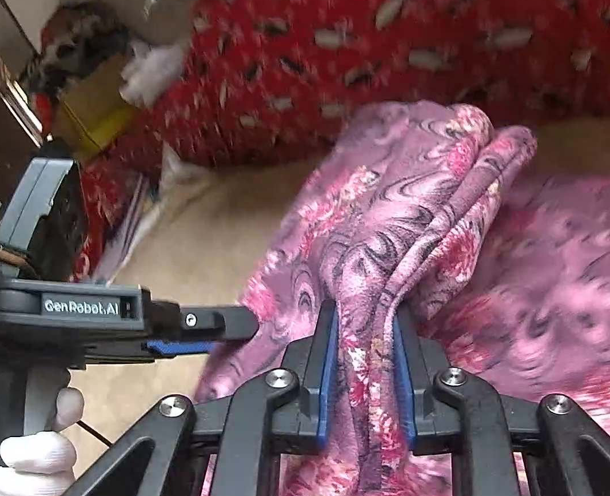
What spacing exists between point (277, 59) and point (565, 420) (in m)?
0.427

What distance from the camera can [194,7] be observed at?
0.370 m

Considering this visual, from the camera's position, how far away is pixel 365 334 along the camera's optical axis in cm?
11.2

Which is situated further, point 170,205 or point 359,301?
point 170,205

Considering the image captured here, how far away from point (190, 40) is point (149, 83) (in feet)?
0.836

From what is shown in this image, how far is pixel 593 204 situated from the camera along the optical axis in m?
0.139

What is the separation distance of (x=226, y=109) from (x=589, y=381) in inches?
20.92

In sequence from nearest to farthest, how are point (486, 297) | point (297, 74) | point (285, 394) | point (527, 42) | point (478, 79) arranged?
point (285, 394)
point (486, 297)
point (527, 42)
point (478, 79)
point (297, 74)

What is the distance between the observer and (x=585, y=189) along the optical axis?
5.85 inches

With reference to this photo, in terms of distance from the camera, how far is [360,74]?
13.28 inches

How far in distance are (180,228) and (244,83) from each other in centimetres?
23.9

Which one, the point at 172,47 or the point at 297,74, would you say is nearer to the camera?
the point at 297,74

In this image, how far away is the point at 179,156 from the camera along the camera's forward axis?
0.680 metres

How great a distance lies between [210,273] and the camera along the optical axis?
37.7 centimetres

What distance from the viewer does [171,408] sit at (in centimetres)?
7.2

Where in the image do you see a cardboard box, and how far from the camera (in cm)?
(91, 107), 80.5 cm

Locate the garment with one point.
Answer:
(583, 273)

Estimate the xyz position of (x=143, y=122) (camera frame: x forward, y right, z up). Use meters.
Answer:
(0.709, -0.382, 0.274)

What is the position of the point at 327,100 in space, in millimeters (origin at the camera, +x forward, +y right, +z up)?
(391, 23, 174)
